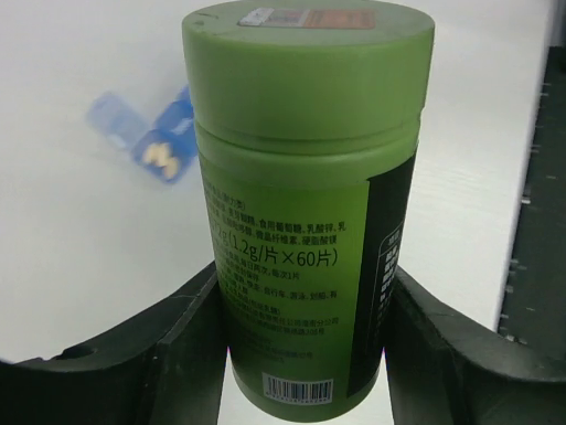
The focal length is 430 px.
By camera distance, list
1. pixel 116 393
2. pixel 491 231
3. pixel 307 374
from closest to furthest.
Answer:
pixel 116 393
pixel 307 374
pixel 491 231

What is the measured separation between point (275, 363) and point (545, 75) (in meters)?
0.400

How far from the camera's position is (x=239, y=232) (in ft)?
0.299

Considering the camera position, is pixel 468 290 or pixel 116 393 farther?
pixel 468 290

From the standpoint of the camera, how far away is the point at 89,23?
371 mm

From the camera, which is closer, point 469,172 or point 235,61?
point 235,61

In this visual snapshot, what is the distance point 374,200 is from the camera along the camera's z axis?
8.4 centimetres

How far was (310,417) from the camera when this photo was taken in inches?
4.62

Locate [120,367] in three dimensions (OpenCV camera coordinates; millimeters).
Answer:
(-24, 23, 63)

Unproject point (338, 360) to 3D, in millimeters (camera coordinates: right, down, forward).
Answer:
(14, 37, 106)

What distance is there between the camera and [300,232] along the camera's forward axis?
0.085 metres

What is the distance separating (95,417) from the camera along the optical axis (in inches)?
2.19

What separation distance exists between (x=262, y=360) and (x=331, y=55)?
7.6 cm

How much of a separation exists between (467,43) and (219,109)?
14.92 inches

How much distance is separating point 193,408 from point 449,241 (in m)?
0.300

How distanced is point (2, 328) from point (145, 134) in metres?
0.180

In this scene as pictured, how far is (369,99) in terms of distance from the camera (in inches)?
2.79

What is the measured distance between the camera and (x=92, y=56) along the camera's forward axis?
1.200ft

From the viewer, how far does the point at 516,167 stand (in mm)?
365

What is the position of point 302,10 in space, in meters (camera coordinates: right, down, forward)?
(0.004, -0.042, 0.091)

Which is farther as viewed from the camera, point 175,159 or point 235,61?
point 175,159

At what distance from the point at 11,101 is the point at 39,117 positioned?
0.087ft

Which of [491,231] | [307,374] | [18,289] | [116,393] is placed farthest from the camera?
[491,231]
